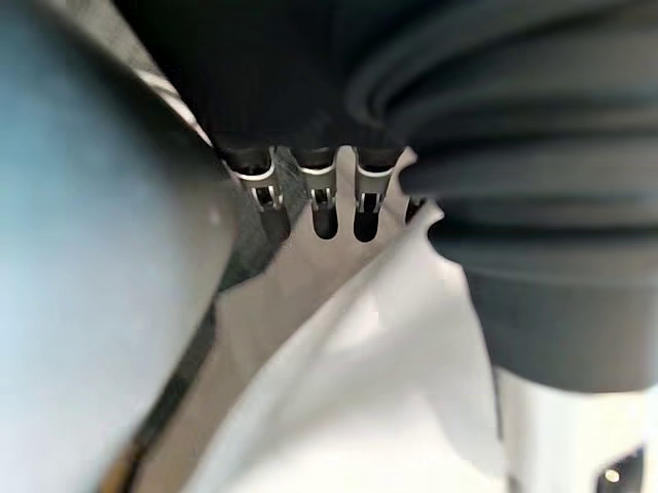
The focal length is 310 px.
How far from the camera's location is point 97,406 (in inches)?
3.96

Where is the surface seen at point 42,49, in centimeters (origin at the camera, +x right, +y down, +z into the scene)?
(-7.1, -4.9, 7.3)

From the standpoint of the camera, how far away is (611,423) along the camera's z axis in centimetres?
7.3

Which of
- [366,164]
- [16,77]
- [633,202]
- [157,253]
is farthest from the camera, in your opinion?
[366,164]

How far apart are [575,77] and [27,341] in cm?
12.5

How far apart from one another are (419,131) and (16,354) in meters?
0.109

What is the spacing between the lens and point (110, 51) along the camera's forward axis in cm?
8.9

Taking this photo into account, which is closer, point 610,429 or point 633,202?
point 633,202

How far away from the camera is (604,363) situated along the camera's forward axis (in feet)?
0.210

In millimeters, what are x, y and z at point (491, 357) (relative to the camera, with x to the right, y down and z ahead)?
(40, 27, 82)

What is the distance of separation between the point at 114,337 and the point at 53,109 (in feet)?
0.215

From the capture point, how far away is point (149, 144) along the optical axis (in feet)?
0.315

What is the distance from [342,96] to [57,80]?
2.82 inches

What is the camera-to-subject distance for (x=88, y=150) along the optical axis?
8.4 centimetres

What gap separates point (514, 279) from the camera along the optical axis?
0.065m

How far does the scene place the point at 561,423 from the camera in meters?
0.076

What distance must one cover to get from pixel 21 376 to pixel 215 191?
7.7cm

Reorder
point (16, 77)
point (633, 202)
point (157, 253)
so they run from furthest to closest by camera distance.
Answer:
point (157, 253) > point (16, 77) > point (633, 202)

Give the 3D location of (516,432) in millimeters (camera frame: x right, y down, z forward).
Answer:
(48, 48, 84)

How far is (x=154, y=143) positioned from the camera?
9.7 cm

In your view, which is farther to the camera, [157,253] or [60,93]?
[157,253]
